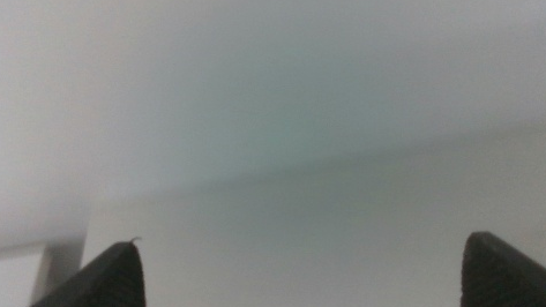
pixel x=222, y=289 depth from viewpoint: 63.8cm.
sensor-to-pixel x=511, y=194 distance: 68.9cm.
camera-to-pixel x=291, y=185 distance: 75.5cm.
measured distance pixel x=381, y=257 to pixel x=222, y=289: 19.8cm.
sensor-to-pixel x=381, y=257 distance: 64.2cm.
